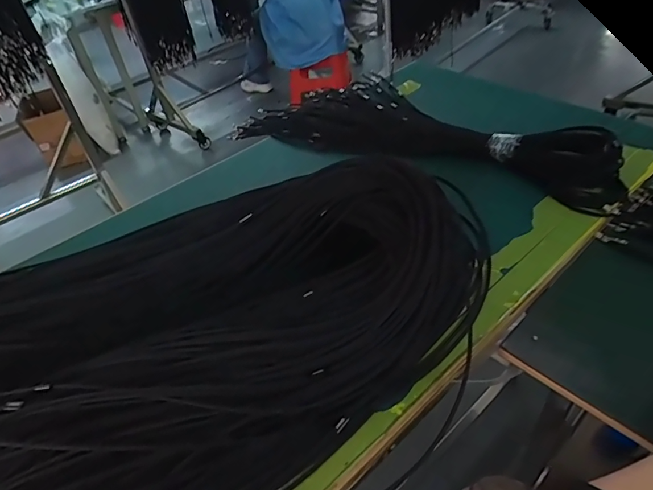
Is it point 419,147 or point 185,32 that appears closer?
point 419,147

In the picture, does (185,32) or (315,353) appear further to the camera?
(185,32)

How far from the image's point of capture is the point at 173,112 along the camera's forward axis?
240.4 cm

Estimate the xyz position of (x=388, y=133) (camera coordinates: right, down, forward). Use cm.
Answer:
(11.6, -20.9, 84.2)

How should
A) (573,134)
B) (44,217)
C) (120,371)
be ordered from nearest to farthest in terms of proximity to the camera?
1. (120,371)
2. (573,134)
3. (44,217)

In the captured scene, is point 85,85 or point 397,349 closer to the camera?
point 397,349

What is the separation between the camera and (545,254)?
62.9 centimetres

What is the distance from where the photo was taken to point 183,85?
2.404 meters

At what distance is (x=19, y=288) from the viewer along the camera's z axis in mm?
561

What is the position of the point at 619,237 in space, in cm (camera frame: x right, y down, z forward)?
(41.3, -1.0, 63.1)

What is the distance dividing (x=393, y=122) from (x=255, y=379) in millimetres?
585

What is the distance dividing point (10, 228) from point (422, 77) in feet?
6.509

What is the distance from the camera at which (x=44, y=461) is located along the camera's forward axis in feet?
1.298

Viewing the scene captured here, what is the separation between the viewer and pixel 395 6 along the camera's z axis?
237.0 cm

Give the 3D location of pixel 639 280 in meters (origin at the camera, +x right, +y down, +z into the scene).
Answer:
(0.408, 0.046, 0.584)

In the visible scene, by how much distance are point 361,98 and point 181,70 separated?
1.729m

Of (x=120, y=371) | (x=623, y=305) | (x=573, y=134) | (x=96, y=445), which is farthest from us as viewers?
(x=573, y=134)

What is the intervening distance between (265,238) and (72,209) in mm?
1876

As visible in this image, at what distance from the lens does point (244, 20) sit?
8.481ft

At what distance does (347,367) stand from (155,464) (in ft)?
0.649

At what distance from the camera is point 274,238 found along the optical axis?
605mm

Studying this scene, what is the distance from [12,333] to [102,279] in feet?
0.377

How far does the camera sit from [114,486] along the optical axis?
1.297ft
